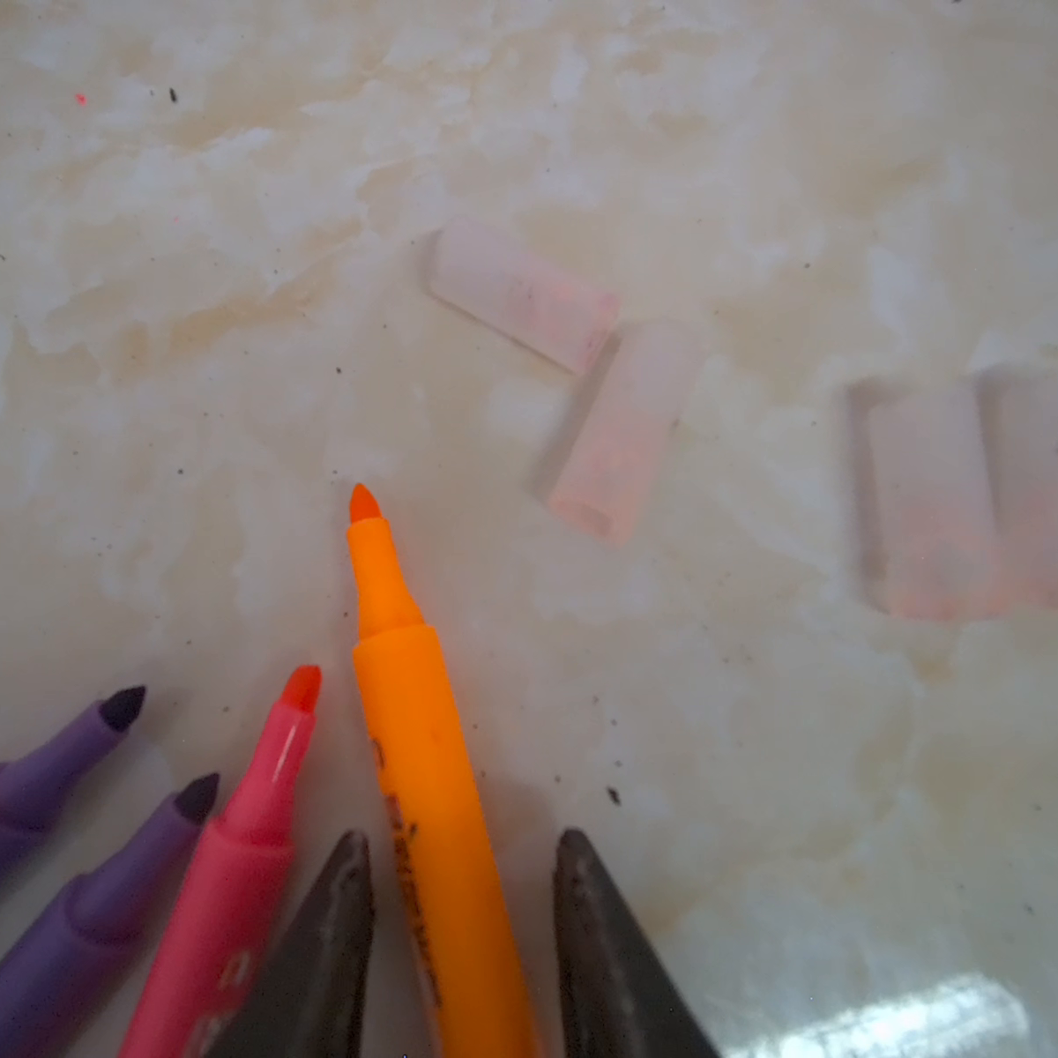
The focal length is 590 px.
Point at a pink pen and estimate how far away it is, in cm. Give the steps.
Location: (241, 861)
Edge pixels: (194, 853), (283, 886)
Size in pixels = √((283 − 194)² + (886 − 853)²) = 95 px
True size ≈ 1.5 cm
Depth = focal length × true size ÷ size in pixels = 590 × 1.5 ÷ 95 = 9.3 cm
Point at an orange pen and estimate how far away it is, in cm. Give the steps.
Location: (446, 865)
Edge pixels: (381, 787), (470, 765)
Size in pixels = √((470 − 381)² + (787 − 765)²) = 92 px
True size ≈ 1.4 cm
Depth = focal length × true size ÷ size in pixels = 590 × 1.4 ÷ 92 = 9.0 cm
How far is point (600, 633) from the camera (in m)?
0.107
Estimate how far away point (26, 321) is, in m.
0.133
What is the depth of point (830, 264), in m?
0.122
